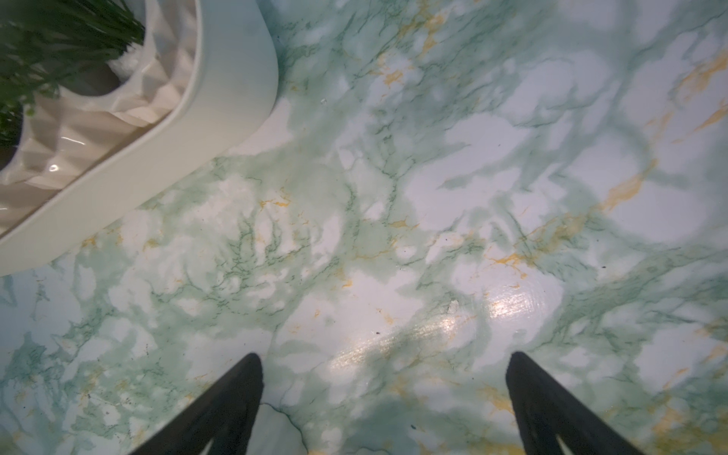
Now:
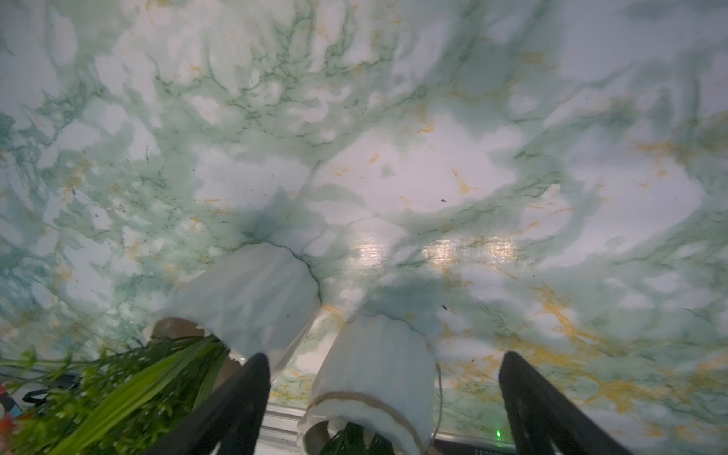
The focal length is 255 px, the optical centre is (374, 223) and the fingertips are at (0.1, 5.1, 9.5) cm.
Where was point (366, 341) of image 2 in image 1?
out of view
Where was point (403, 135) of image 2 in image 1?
[332, 292]
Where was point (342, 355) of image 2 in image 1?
out of view
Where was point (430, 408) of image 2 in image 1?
out of view
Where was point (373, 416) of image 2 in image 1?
out of view
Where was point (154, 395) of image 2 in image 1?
out of view
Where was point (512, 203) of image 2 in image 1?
[429, 322]
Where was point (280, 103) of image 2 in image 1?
[241, 290]
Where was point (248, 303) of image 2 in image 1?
out of view
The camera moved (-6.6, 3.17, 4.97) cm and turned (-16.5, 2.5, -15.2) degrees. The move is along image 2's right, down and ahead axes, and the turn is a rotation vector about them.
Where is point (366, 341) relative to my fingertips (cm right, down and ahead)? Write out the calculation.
Same point in image 1: out of view, so can't triangulate
Estimated depth: about 19.1 cm
Right of the camera: about -0.6 cm
Down from the camera: about 8.2 cm
Offset = (right, down, depth) - fingertips = (-0.6, 8.2, 19.1) - (0.1, 5.1, 9.5) = (-0.7, 3.1, 9.6) cm
Between the fingers? no
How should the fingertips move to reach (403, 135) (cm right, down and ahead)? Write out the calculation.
Same point in image 1: (332, 292)
Lens distortion: small
Corrected for the turn = (332, 292) rotated by (16.5, -2.5, 15.2) degrees = (315, 204)
Parallax in x = 315 - 403 = -88 px
Pixels from centre = 315 - 374 = -59 px
Depth = (focal length * move right - pixels from centre * move ahead) / parallax = (255 * (-6.6) - (-59) * 4.97) / (-88) = (-1683 - (-293.23)) / (-88) = -1389.77 / (-88) = 15.8 cm
Right of the camera: about 1.8 cm
Down from the camera: about -5.1 cm
Offset = (right, down, depth) - fingertips = (1.8, -5.1, 15.8) - (0.1, 5.1, 9.5) = (1.7, -10.2, 6.3) cm
Between the fingers? no
